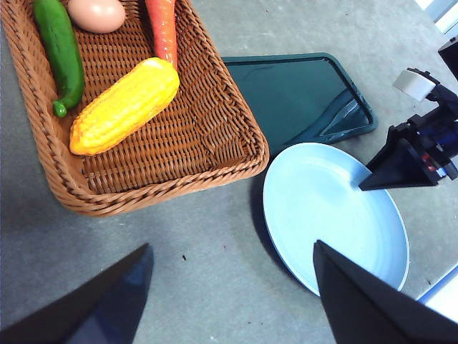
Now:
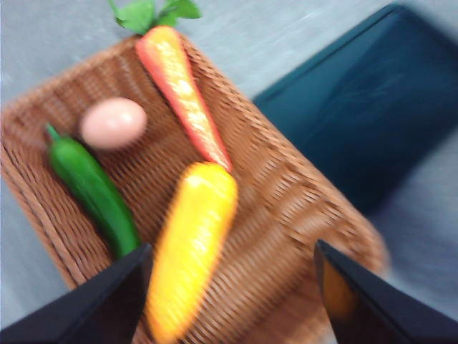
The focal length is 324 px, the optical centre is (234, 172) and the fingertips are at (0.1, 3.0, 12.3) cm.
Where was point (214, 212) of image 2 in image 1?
[159, 81]
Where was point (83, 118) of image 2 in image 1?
out of view
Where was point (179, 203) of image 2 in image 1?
[131, 70]
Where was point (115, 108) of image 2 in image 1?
out of view
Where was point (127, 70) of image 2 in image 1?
out of view
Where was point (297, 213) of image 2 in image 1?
[215, 126]
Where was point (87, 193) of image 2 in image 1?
[55, 36]
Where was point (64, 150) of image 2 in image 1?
[48, 1]
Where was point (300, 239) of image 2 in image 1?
[210, 148]
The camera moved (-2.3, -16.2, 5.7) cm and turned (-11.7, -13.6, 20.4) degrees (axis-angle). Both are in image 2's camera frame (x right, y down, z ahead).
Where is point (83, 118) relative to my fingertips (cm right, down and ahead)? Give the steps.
Same point in image 1: out of view, so can't triangulate
Depth by eye ≈ 31.1 cm
Right of the camera = (x - centre x) · depth / focal length = (83 - 234) · 31.1 / 324 = -14.5 cm
Down from the camera = (y - centre y) · depth / focal length = (118 - 172) · 31.1 / 324 = -5.2 cm
From the fingertips = (right, down, depth) - fingertips = (-14.5, -5.2, 31.1) - (0.1, 3.0, 12.3) = (-14.6, -8.2, 18.8) cm
Between the fingers? no
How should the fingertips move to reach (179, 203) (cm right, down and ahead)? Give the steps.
Same point in image 1: (131, 70)
Lens distortion: small
Corrected for the turn = (131, 70) rotated by (11.7, 13.6, -20.4) degrees = (164, 32)
Shift in y = 32 - 203 = -171 px
Pixels from centre = 32 - 172 = -140 px
Depth = (focal length · move down - pixels from centre · move ahead) / shift = (324 · (-16.2) - (-140) · 5.7) / (-171) = (-5248.8 - (-798)) / (-171) = -4450.8 / (-171) = 26.0 cm
Right of the camera = (x - centre x) · depth / focal length = (179 - 234) · 26.0 / 324 = -4.4 cm
Down from the camera = (y - centre y) · depth / focal length = (203 - 172) · 26.0 / 324 = 2.5 cm
From the fingertips = (right, down, depth) - fingertips = (-4.4, 2.5, 26.0) - (0.1, 3.0, 12.3) = (-4.5, -0.5, 13.7) cm
Between the fingers? no
